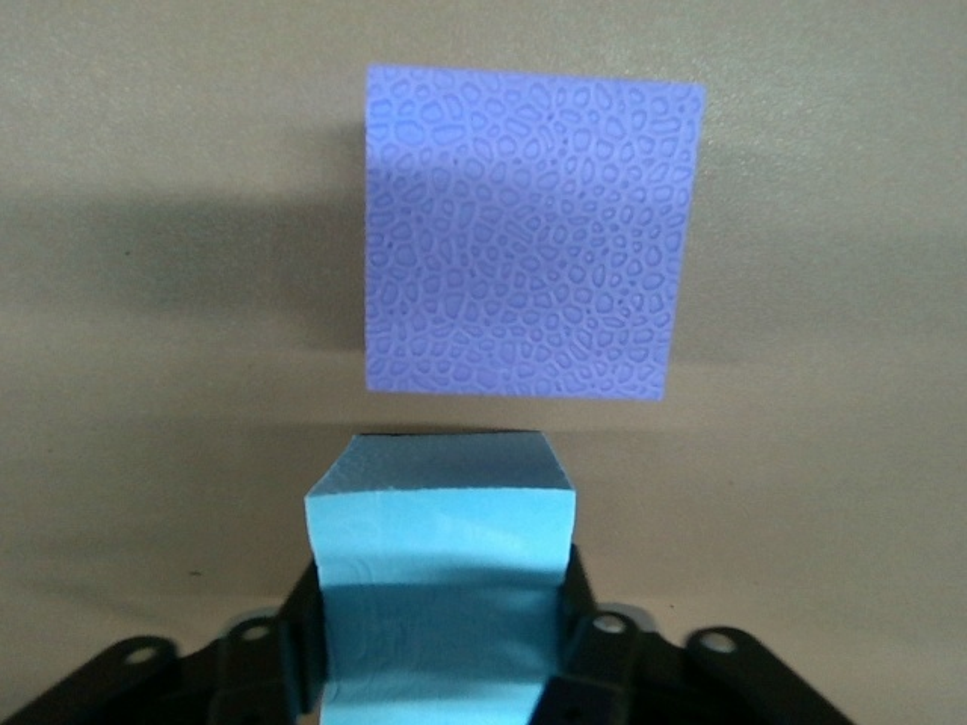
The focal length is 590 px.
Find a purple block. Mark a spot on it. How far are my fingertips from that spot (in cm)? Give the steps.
Where the fingertips would meet: pixel (448, 577), depth ≈ 16.4 cm
Purple block: pixel (529, 252), depth ≈ 10.5 cm
Forward = object depth - fingertip depth = 10.5 - 16.4 = -5.9 cm
Right of the fingertips ≈ 1.8 cm
Down from the fingertips ≈ -8.0 cm
Straight-line distance = √(forward² + right² + down²) = √((-5.9)² + 1.8² + (-8.0)²) = 10.1 cm
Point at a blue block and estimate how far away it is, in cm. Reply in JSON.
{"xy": [440, 580], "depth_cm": 12.9}
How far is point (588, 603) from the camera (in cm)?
12.7
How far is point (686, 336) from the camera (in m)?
0.174
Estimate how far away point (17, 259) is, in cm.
16.1
